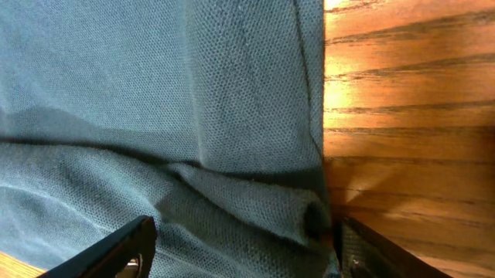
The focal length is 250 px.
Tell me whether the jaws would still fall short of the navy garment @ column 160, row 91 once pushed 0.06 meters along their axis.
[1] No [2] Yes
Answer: [1] No
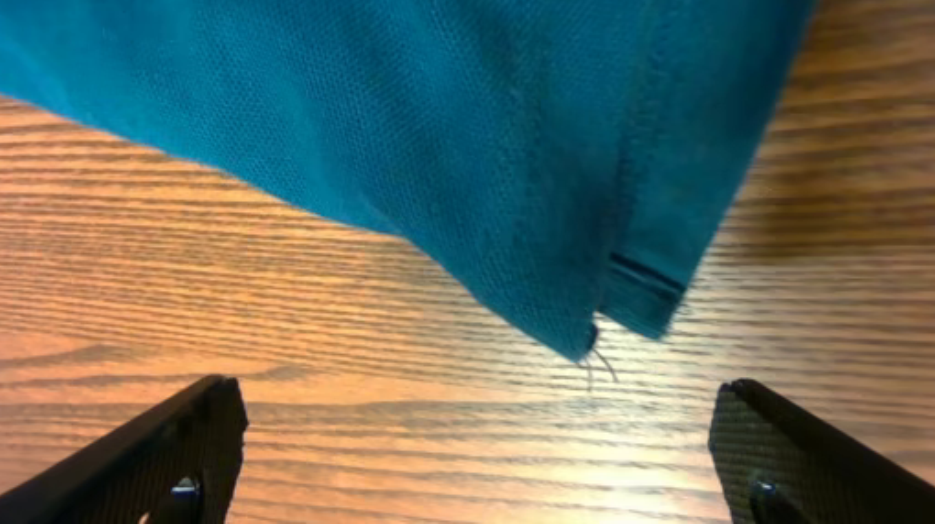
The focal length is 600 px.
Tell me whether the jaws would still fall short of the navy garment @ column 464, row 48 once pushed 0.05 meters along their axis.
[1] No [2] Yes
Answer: [1] No
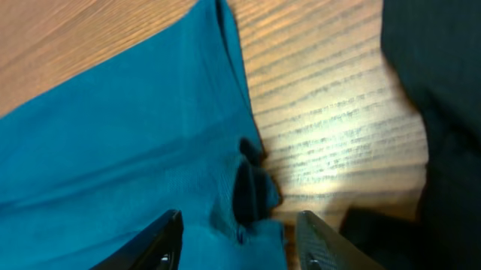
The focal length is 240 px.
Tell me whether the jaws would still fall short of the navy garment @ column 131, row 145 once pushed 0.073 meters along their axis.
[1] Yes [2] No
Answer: [1] Yes
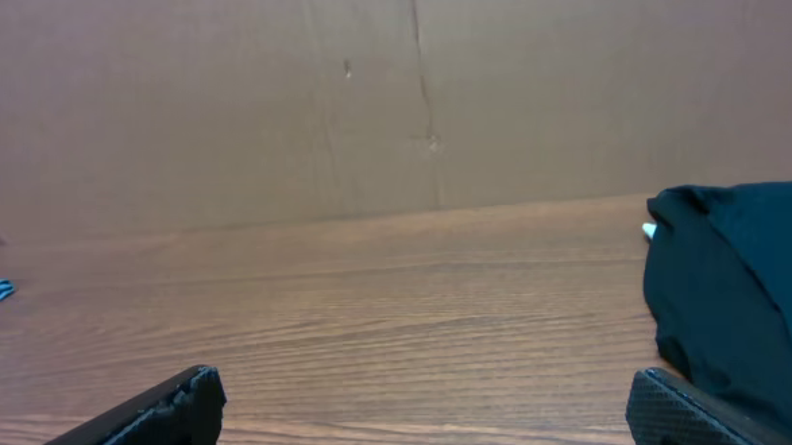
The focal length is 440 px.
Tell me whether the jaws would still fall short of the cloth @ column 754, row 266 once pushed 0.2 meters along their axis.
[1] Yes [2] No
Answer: [1] Yes
